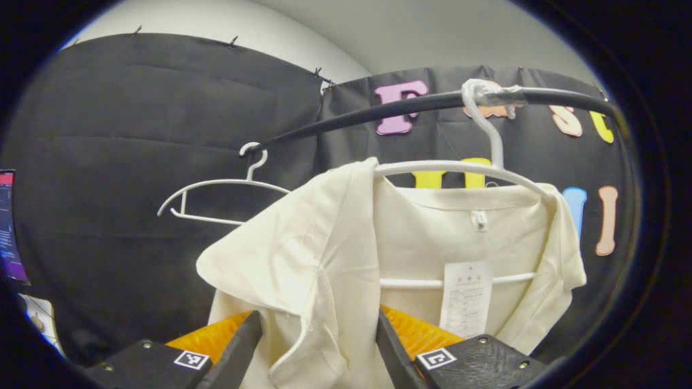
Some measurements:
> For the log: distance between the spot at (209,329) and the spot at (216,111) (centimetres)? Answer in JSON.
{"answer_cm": 91.5}
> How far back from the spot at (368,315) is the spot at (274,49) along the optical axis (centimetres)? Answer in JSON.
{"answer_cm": 100.6}
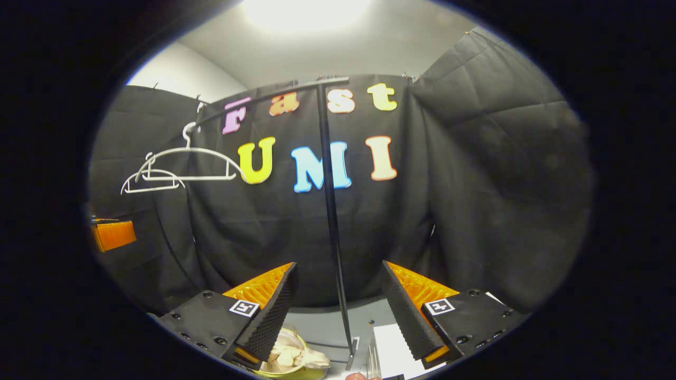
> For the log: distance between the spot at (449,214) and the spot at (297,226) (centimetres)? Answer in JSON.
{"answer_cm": 81.9}
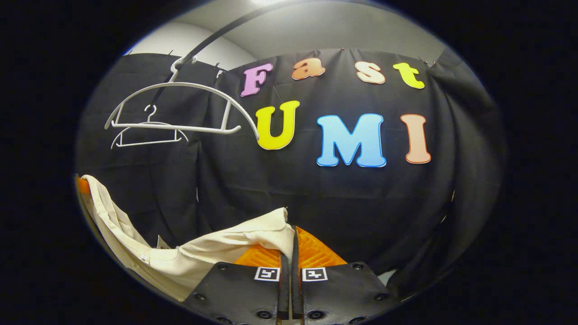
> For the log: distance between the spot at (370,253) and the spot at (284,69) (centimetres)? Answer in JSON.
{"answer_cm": 139.8}
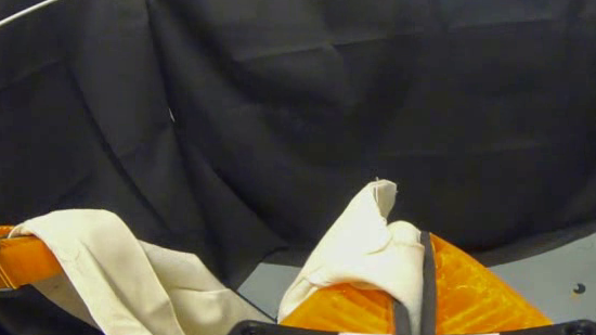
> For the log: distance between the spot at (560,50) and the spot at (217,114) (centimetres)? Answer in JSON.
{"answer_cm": 99.6}
